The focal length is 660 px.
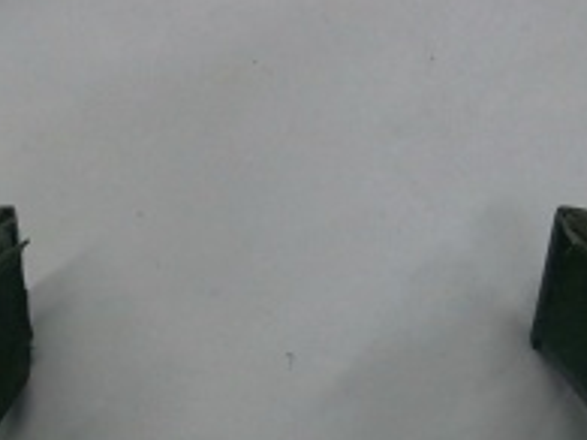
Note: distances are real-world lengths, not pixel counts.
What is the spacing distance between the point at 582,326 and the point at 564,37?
0.255 feet

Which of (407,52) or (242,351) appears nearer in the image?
(242,351)

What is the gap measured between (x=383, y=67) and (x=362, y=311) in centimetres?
5.1

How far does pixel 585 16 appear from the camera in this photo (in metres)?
0.142

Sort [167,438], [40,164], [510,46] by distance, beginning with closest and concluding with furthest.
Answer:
[167,438], [40,164], [510,46]

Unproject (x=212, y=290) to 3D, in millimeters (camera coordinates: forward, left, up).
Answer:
(105, 13, -12)

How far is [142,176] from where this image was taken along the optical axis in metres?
0.115

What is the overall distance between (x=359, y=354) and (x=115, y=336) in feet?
0.126

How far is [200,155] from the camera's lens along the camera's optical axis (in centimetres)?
11.8

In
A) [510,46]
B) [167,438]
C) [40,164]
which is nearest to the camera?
[167,438]

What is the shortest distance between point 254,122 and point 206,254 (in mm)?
29

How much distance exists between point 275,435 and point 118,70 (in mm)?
75

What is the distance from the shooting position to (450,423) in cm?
9.8

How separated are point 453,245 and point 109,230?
0.058 metres

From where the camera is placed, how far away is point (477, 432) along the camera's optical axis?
0.322ft

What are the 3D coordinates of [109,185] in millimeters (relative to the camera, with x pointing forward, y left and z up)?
(113, 32, 6)

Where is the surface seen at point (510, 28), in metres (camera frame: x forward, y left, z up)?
(0.139, -0.044, 0.039)

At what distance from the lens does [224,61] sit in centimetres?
12.9

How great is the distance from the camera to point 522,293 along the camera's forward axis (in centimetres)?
11.0

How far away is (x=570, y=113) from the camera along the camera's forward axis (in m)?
0.129

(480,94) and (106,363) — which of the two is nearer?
(106,363)

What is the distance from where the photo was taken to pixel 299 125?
123 mm

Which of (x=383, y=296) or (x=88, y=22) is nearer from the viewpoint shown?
(x=383, y=296)
